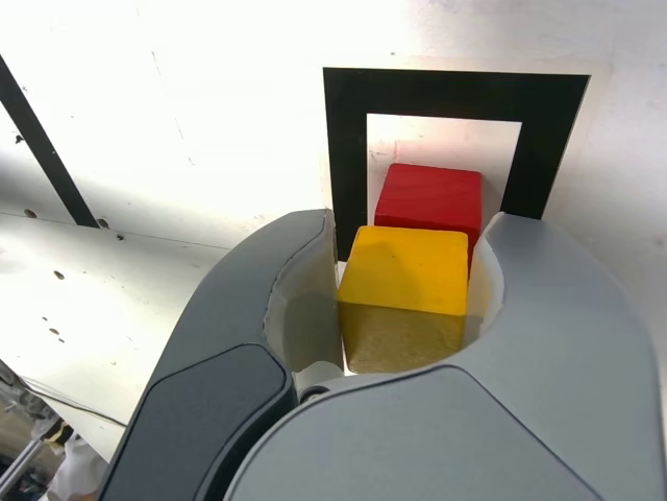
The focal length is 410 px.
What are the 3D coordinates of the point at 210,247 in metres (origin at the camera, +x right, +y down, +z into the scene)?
(-0.076, -0.002, 0.258)

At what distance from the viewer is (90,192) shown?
0.839 ft

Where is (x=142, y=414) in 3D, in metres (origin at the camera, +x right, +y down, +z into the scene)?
(-0.031, 0.027, 0.066)

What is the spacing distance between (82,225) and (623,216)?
317mm

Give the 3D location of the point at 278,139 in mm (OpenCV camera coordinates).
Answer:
(-24, -53, 191)

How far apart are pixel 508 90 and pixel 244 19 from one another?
0.105m

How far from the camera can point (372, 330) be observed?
4.88 inches

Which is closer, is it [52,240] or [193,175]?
[193,175]

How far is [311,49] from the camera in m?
0.160

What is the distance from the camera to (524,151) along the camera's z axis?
16.3 cm

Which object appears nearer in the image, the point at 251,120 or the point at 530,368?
the point at 530,368

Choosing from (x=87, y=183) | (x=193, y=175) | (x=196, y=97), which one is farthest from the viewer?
(x=87, y=183)

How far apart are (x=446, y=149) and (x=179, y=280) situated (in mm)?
207

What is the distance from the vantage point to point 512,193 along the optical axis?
0.176 meters

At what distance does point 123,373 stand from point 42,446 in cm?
358.6

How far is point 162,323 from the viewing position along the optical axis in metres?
0.341

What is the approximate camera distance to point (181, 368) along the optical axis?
0.239 ft

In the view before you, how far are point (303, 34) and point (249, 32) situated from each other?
0.076 feet

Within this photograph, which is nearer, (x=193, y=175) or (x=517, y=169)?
(x=517, y=169)

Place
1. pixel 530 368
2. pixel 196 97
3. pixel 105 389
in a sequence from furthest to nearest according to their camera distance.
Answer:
pixel 105 389 → pixel 196 97 → pixel 530 368

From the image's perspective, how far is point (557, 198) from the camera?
0.564ft

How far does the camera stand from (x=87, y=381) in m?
0.491
